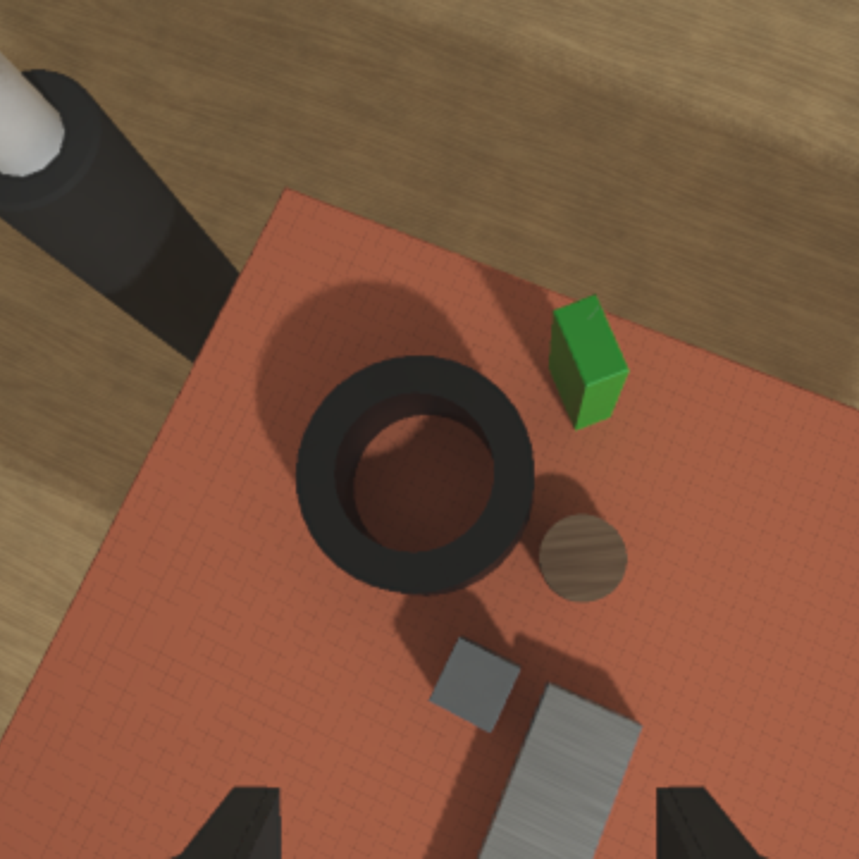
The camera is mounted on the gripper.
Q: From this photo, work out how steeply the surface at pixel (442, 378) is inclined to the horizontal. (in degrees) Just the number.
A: 0
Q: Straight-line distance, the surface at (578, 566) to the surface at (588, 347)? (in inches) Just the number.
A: 4
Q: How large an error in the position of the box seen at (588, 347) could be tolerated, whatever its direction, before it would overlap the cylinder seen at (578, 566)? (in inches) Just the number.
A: 2
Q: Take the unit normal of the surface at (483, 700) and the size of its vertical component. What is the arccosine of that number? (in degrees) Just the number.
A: 0
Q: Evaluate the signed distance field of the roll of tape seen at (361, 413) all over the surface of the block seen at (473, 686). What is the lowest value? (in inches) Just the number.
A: 1
